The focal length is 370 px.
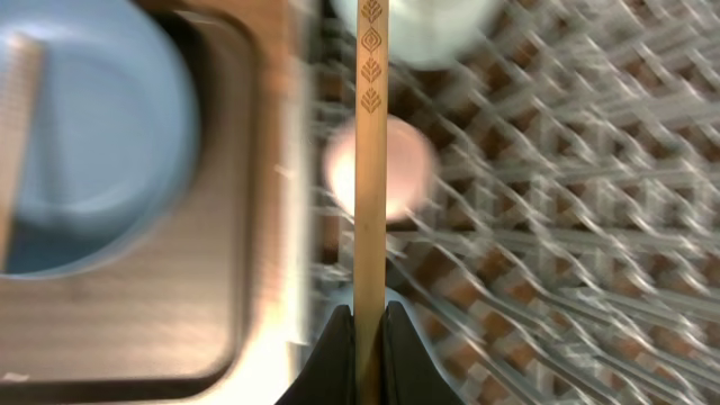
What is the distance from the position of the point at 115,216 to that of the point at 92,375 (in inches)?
4.87

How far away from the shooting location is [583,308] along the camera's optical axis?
31.7cm

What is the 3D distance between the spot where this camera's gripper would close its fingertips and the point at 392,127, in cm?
13.4

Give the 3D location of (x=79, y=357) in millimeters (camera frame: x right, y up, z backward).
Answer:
(-212, -120, -277)

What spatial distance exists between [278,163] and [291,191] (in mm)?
101

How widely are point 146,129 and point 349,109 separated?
158 millimetres

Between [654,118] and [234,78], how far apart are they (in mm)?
365

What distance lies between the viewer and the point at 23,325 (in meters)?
0.271

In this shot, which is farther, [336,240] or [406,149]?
[336,240]

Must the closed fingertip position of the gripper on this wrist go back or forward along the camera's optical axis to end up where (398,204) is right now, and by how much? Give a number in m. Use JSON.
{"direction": "forward", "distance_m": 0.110}

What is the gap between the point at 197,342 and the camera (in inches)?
11.36

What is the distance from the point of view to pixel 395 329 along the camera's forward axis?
7.7 centimetres

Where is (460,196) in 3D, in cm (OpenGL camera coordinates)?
(8.7, 0.4, -30.4)

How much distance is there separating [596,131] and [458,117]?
12.4 centimetres

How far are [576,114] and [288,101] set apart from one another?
0.807 ft

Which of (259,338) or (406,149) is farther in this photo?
(259,338)

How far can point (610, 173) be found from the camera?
316 mm

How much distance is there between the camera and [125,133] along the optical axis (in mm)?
279

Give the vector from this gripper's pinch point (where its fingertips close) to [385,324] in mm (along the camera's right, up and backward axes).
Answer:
(7, 7, 12)

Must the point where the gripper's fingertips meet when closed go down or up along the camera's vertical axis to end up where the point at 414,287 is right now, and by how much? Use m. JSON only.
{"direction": "down", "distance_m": 0.037}

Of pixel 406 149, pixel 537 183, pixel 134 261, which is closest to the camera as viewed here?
pixel 406 149

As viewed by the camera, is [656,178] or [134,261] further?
[656,178]

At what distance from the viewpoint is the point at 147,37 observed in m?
0.247

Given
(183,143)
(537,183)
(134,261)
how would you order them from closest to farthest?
(183,143) → (134,261) → (537,183)

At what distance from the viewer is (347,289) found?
290 mm

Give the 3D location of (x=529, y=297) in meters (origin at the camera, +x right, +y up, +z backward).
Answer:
(0.149, -0.083, -0.313)

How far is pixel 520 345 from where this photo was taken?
1.021 feet
